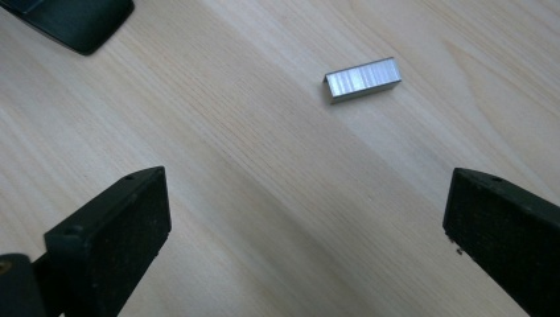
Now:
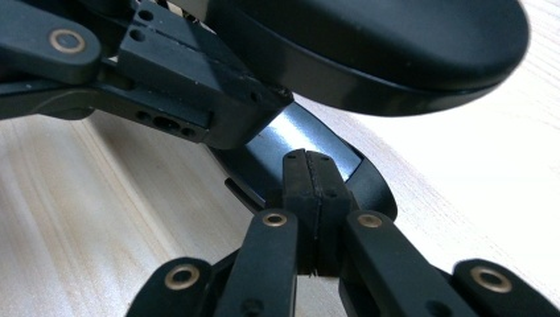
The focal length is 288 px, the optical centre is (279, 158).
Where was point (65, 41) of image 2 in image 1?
out of view
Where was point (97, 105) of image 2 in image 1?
moved
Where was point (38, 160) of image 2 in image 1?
out of view
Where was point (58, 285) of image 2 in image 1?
out of view
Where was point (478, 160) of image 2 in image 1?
out of view
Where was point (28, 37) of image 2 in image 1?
out of view
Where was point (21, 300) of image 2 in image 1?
out of view
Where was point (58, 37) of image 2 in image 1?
out of view
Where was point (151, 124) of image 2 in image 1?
moved
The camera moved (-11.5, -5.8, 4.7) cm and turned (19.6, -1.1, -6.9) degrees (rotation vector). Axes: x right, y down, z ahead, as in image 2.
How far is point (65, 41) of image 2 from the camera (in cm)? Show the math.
In image 1: out of view, so can't triangulate
Depth by eye ≈ 4.8 cm
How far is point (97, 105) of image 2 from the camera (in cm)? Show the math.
In image 1: it moved, so can't triangulate
Depth by eye ≈ 5.6 cm
